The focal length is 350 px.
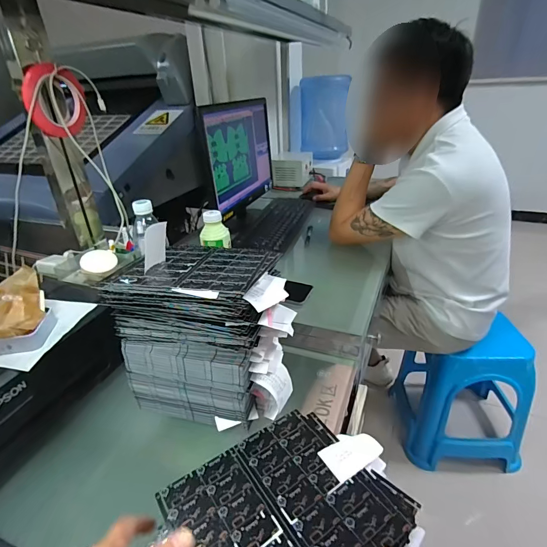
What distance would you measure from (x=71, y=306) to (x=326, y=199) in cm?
96.9

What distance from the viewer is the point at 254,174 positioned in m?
1.141

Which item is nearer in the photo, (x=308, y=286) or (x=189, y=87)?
(x=308, y=286)

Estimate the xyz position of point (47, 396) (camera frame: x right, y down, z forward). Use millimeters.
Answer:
(-295, 160, 459)

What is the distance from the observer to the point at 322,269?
3.303 feet

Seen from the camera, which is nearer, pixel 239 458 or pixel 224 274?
pixel 239 458

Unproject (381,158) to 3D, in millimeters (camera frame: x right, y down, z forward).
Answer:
(287, -307, 939)

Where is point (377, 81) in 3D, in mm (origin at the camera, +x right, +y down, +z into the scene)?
(252, -467, 857)

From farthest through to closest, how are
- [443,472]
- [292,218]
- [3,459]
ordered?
1. [443,472]
2. [292,218]
3. [3,459]

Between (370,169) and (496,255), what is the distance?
0.379 m

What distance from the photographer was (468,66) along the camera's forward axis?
0.767m

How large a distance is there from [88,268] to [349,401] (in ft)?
1.586

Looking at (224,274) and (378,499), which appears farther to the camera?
(224,274)

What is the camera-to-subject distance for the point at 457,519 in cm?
139.6

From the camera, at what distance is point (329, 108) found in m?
1.708

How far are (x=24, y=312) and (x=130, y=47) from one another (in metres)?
1.378

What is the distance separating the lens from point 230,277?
424 millimetres

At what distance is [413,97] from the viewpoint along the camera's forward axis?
0.869 metres

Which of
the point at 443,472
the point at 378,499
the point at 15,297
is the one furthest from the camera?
the point at 443,472

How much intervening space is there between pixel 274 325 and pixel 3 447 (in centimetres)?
34.8

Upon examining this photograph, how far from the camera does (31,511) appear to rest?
449mm

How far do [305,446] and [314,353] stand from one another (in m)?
0.243

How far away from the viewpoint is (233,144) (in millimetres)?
1000
